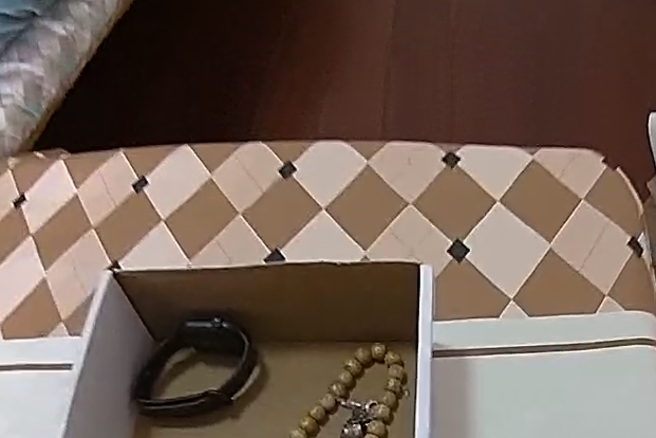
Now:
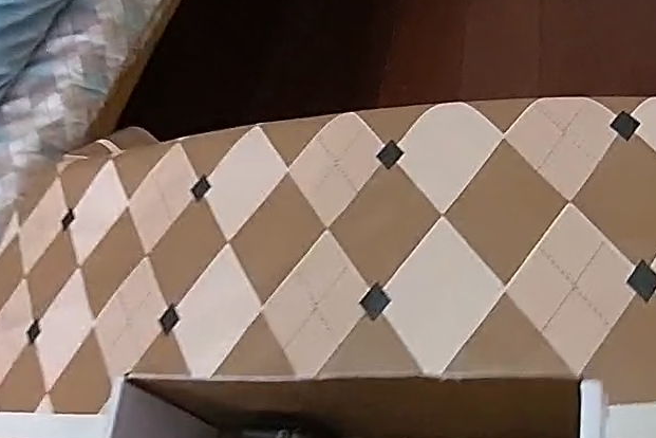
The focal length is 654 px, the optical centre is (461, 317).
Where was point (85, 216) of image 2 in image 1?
[35, 199]
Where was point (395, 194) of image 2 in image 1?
[290, 194]
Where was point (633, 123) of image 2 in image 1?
[456, 158]
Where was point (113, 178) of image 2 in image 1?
[63, 173]
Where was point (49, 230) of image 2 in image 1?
[0, 208]
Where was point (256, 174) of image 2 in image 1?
[185, 177]
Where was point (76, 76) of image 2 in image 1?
[18, 98]
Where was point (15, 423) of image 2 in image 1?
out of view
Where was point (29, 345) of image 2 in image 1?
out of view
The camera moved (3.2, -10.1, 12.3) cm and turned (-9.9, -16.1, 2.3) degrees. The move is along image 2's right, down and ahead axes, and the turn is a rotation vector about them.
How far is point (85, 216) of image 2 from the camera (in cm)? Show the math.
Same point in image 1: (35, 199)
Lens distortion: too large to triangulate
Estimated depth ≈ 38.3 cm
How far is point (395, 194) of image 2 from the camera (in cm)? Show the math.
Same point in image 1: (290, 194)
Lens distortion: small
With the camera's turn undone = (290, 194) rotated by (9.9, 16.1, -2.3) degrees = (467, 81)
Shift in y = 81 - 194 = -113 px
Pixels from centre = 81 - 317 = -236 px
Depth = (focal length * move down - pixels from centre * move ahead) / shift = (654 * (-10.1) - (-236) * 12.3) / (-113) = (-6605.4 - (-2902.8)) / (-113) = -3702.6 / (-113) = 32.8 cm
